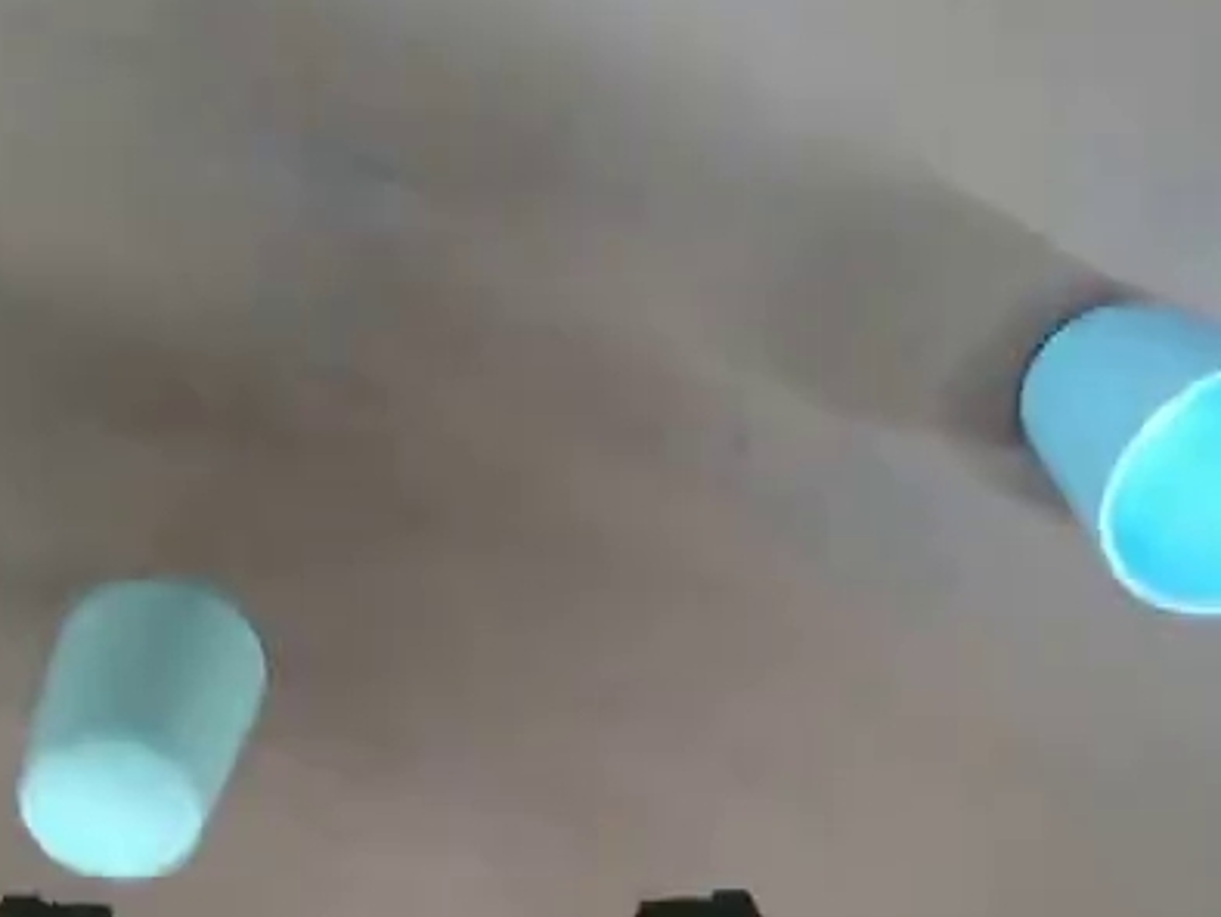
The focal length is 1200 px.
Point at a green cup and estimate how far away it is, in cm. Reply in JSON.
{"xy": [141, 729], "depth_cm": 36.7}
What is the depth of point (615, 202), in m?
0.364
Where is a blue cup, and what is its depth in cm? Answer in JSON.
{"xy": [1210, 453], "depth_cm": 37.9}
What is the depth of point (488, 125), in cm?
35.3
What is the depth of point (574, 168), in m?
0.359
